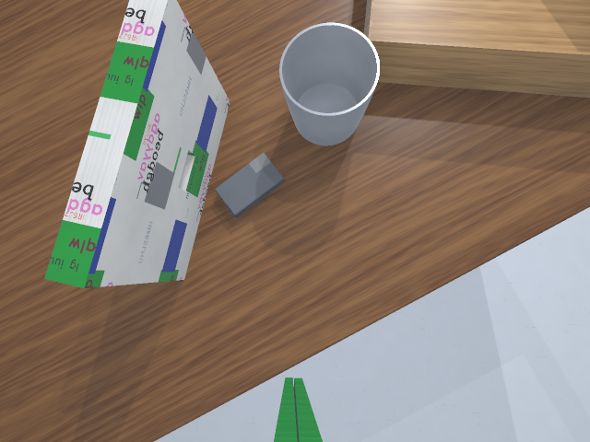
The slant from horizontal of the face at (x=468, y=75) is 90 deg.
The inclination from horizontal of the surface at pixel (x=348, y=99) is 1 deg.
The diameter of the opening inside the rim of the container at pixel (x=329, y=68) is 7.5 centimeters.
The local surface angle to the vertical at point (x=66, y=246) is 90 deg.
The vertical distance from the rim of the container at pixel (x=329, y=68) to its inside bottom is 7.9 centimeters.
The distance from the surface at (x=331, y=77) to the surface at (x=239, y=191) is 14.6 centimeters.
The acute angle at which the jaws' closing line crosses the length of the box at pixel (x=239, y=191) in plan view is 39 deg.
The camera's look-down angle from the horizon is 81 deg.
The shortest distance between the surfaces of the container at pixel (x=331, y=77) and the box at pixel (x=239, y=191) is 4.1 centimeters.
